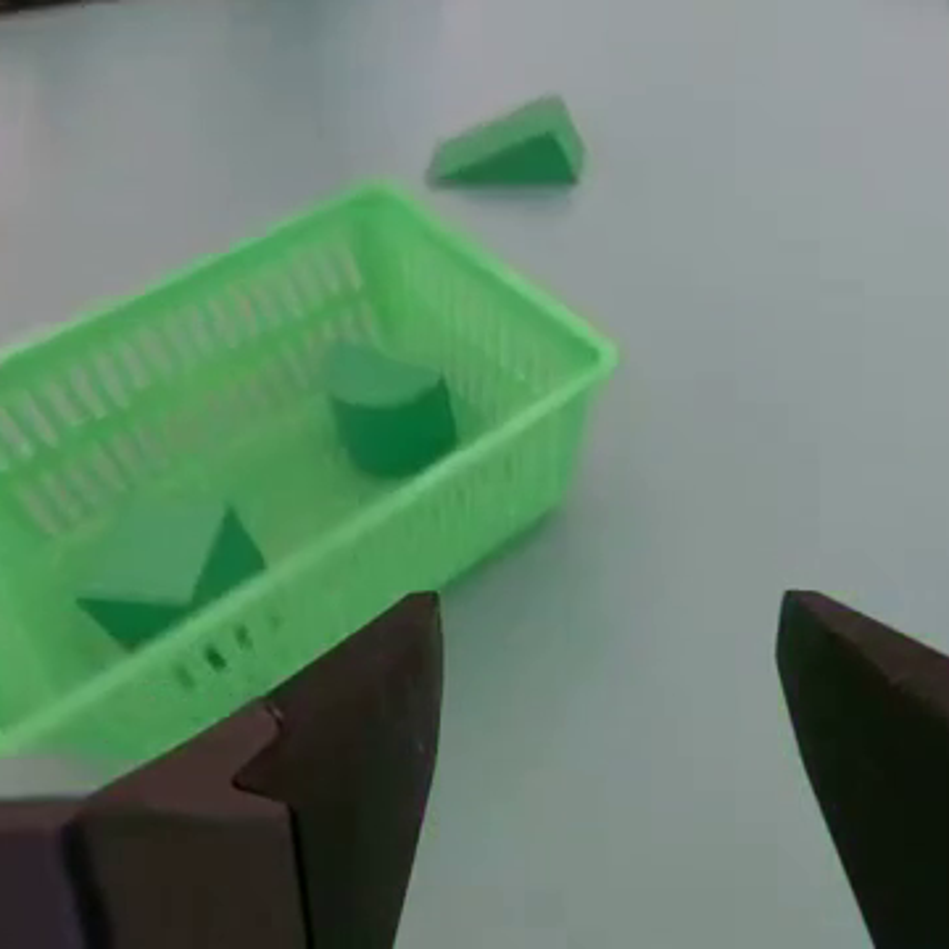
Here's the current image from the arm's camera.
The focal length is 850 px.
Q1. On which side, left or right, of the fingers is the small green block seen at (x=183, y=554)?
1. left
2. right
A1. 1

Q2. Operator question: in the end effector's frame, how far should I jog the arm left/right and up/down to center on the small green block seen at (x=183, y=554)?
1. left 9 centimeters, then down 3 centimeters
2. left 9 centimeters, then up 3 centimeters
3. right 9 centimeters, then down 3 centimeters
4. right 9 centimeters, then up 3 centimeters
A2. 1

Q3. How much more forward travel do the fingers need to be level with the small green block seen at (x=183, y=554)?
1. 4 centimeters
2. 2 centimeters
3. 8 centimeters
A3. 3

